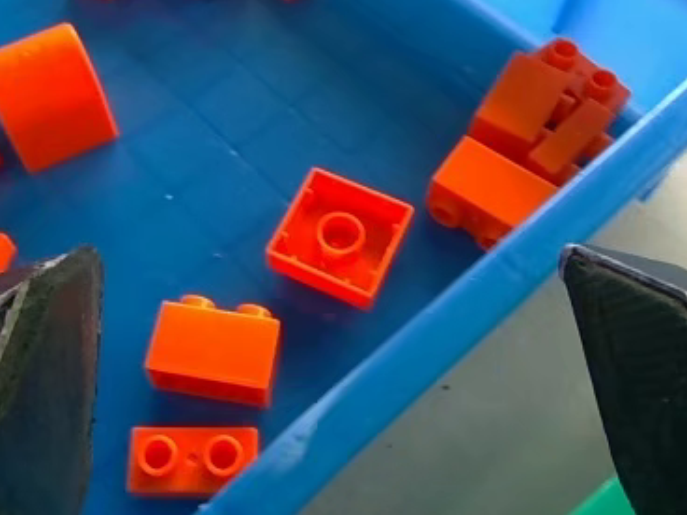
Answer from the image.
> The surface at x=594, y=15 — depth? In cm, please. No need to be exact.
~23 cm
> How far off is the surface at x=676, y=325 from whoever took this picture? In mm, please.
~80 mm
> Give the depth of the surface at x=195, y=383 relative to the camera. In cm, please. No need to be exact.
~18 cm
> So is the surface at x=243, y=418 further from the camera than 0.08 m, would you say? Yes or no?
yes
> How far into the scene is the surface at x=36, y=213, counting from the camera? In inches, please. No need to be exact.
~8 in
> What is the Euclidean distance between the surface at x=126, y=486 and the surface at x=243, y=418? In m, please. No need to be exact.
~0.03 m
